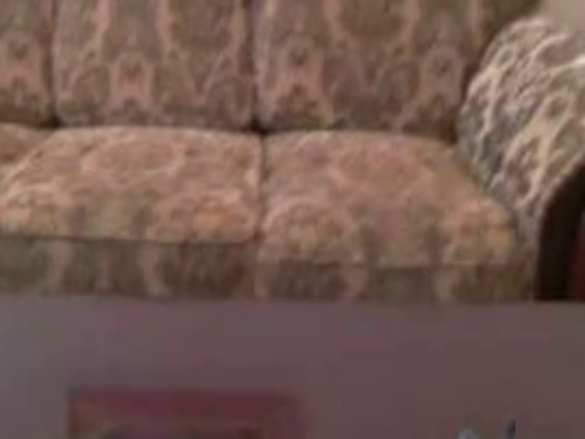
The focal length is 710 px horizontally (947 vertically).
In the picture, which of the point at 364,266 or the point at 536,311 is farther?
the point at 364,266

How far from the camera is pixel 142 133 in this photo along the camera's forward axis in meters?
1.76

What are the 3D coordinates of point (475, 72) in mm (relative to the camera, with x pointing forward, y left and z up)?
(1850, -464, 283)

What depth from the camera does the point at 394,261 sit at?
133.3 cm

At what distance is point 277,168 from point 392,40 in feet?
1.44

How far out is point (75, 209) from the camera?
52.72 inches

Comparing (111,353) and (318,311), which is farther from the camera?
(318,311)

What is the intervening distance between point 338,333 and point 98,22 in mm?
1167

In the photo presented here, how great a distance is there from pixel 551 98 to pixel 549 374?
69.8 cm

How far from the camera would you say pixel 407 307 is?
3.303ft

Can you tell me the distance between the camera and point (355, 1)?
1817 millimetres

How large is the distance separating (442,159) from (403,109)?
19.9 centimetres

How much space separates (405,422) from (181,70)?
4.019ft

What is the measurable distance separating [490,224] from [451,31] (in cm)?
57.7

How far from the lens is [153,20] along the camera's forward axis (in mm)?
1829

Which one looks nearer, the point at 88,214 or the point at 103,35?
the point at 88,214

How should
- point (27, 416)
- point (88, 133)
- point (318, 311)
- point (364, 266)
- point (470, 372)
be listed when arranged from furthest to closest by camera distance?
point (88, 133) → point (364, 266) → point (318, 311) → point (470, 372) → point (27, 416)

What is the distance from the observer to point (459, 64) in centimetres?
184.5

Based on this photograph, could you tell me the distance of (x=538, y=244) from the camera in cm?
135.1

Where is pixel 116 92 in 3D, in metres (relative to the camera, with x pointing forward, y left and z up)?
(1.835, 0.464, 0.251)

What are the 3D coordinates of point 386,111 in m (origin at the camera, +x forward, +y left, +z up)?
(1.851, -0.238, 0.209)

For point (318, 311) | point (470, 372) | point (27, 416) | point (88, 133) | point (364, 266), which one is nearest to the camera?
point (27, 416)

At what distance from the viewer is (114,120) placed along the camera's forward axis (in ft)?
6.02
